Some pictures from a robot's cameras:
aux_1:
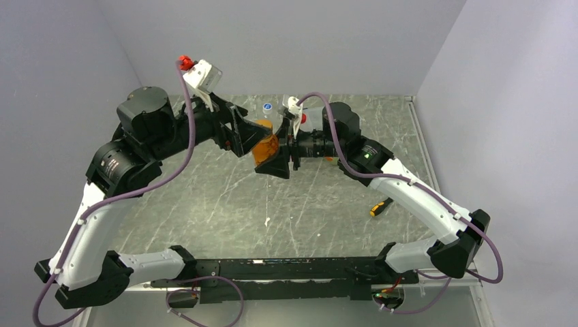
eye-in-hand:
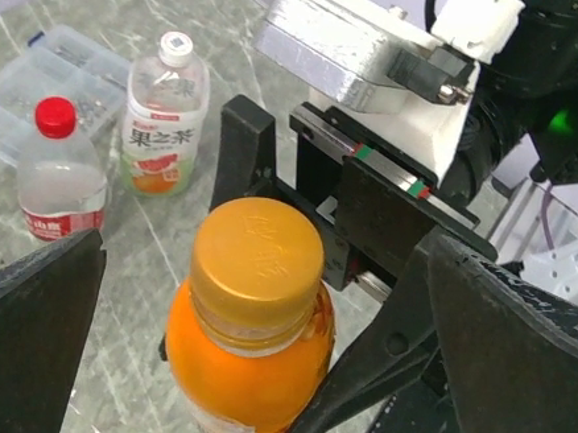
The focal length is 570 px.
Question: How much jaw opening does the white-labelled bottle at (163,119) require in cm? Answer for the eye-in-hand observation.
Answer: Around 7.9 cm, I'd say.

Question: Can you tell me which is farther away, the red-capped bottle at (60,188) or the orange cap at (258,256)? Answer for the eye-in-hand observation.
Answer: The red-capped bottle is further away.

